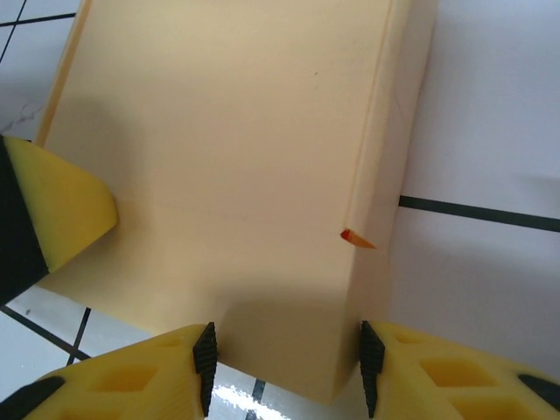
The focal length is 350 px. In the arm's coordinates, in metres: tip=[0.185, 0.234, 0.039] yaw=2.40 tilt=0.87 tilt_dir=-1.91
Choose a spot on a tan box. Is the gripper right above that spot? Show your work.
Tan box: at (241, 126)
Going straight down, the gripper lands at: (287, 341)
Error right in the image ≈ -0.009 m
Error up in the image ≈ 0.063 m
Image right, in the arm's axes = (cos(yaw), sin(yaw)) = (cos(2.40), sin(2.40)) = (-0.737, 0.675)
Image up, in the arm's axes = (-sin(yaw), cos(yaw)) = (-0.675, -0.737)
Move = error right × image right + error up × image up = -0.009 × (-0.737, 0.675) + 0.063 × (-0.675, -0.737) = (-0.036, -0.053) m
Target = tip + move = (0.185, 0.234) + (-0.036, -0.053) = (0.149, 0.181) m
Length of the move = √((-0.036)² + (-0.053)²) = 0.064 m
Lined up (within 0.02 m)? 0.064 ≥ 0.02, so no
